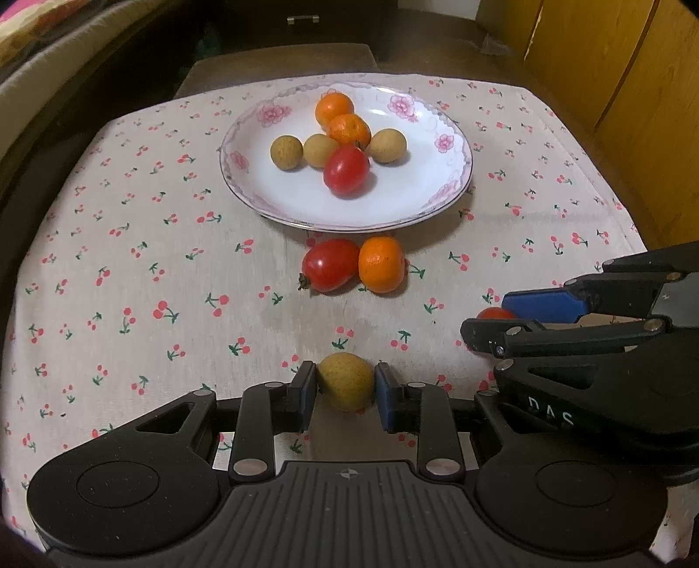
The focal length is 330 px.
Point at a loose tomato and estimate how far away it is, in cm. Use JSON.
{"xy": [330, 264], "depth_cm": 18.0}
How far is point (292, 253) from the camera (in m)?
0.210
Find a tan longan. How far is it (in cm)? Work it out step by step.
Position in the image: (345, 381)
Edges: (344, 352), (349, 411)
Apparent span = sqrt((349 - 344)^2 + (411 - 352)^2) = 59 px
Actual span: about 2.8 cm
Distance = focal length * actual span / apparent span = 330 * 2.8 / 59 = 15.7 cm
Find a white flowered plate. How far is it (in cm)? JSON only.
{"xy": [420, 192], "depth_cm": 22.6}
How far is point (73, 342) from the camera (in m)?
0.167
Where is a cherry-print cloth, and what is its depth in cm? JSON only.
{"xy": [131, 271], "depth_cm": 19.5}
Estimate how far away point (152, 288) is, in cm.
19.1
